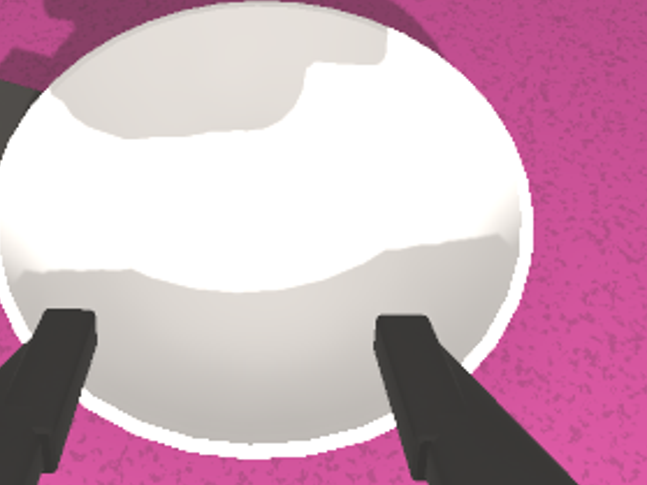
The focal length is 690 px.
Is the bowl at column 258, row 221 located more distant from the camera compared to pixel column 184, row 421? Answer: yep
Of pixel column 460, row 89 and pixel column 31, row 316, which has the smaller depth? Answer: pixel column 31, row 316
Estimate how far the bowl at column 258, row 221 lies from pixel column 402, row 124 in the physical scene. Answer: ~60 millimetres
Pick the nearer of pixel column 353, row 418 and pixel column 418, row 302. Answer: pixel column 353, row 418
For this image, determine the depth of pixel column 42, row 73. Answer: ~269 millimetres
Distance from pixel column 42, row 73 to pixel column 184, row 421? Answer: ~167 millimetres
